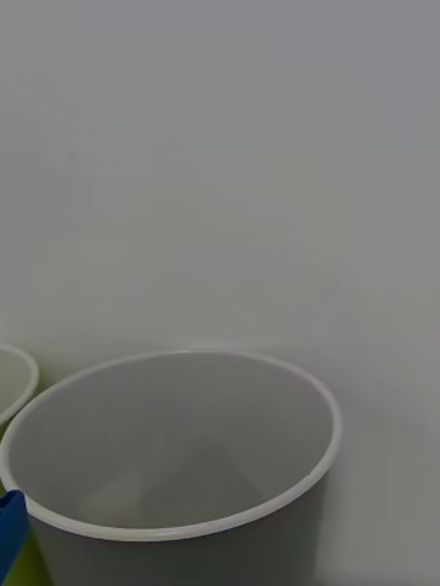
how much farther is point <55, 368> compared to point <380, 140>
Measure in cm. Round it. Number only.
11

how much farther is point <385, 513> compared to point <235, 15>
Measure in cm. Round it. Number only.
10

Tell me if point <214, 505> is beyond 30 centimeters from the camera. Return a boolean.
True

Tell me the distance between point <55, 368> and point <385, 513>. Measure in cm. Round it. Number only.
31

